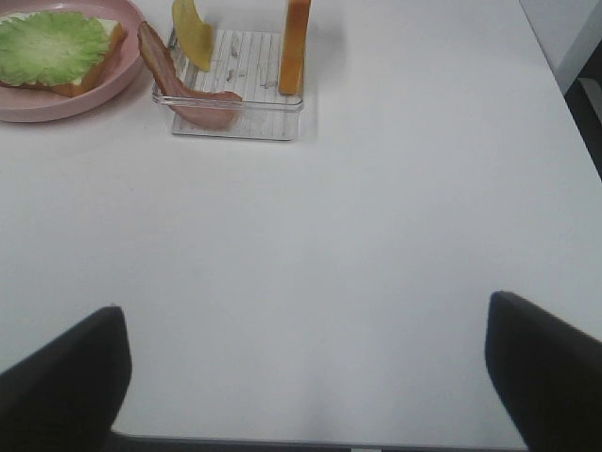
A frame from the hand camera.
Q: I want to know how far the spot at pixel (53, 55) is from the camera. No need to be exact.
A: The camera is 18 in from the spot at pixel (53, 55).
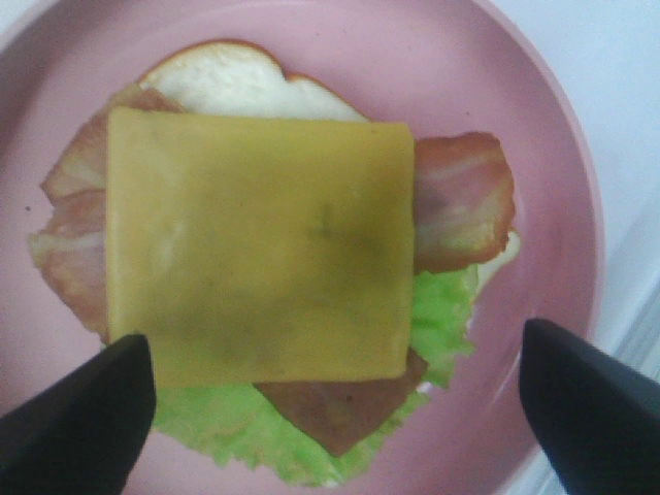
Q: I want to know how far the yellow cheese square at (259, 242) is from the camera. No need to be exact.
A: The camera is 6 in from the yellow cheese square at (259, 242).
